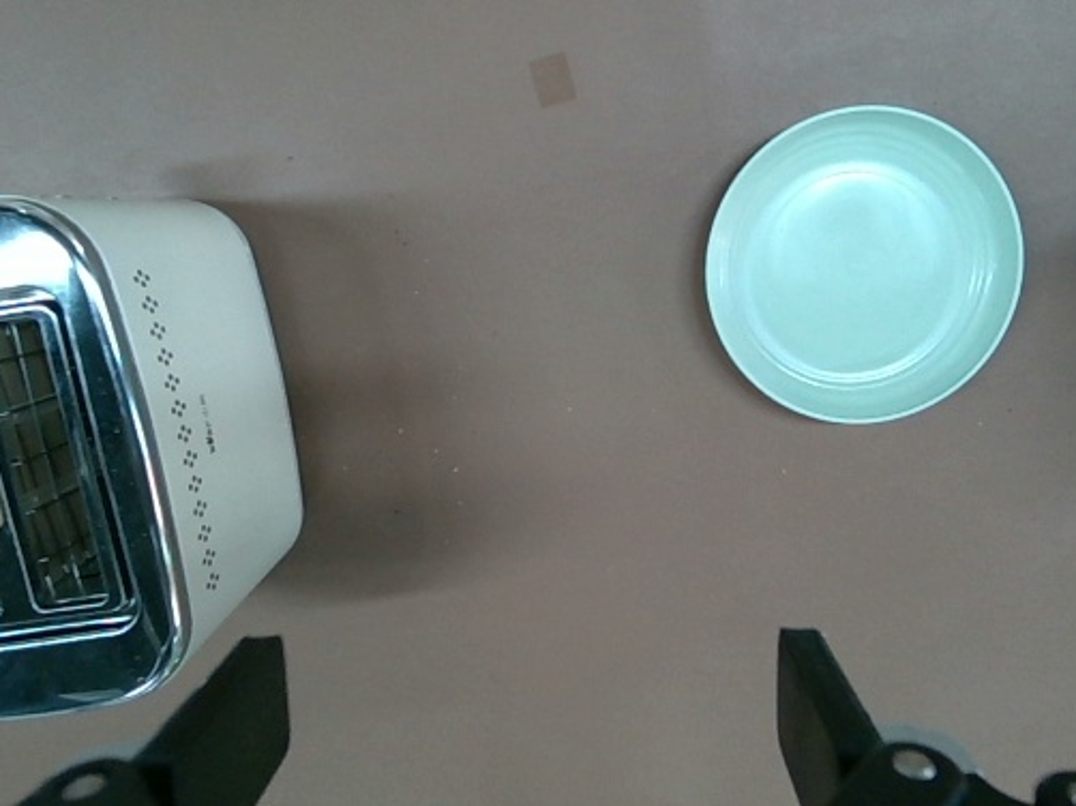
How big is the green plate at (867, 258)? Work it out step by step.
Real size ≈ 20.1 cm
Edge pixels: (706, 264), (1023, 264)
Size in pixels = 1023 - 706 = 317 px
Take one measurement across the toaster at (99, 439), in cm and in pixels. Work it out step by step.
Real size ≈ 24.7 cm
Edge pixels: (99, 202), (99, 704)
Size in pixels = 704 - 202 = 502 px
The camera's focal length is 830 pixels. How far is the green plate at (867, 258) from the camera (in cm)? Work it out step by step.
Depth = focal length × real size / size in pixels = 830 × 20.1 / 317 = 52.6 cm
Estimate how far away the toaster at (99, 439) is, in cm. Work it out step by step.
Depth = focal length × real size / size in pixels = 830 × 24.7 / 502 = 40.8 cm
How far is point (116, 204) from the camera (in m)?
0.43
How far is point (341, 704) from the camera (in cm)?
59.9
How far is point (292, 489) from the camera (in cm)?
53.7
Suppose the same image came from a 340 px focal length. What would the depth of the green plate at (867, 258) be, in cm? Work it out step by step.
Depth = focal length × real size / size in pixels = 340 × 20.1 / 317 = 21.6 cm
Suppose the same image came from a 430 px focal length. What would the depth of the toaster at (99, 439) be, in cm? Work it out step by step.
Depth = focal length × real size / size in pixels = 430 × 24.7 / 502 = 21.2 cm
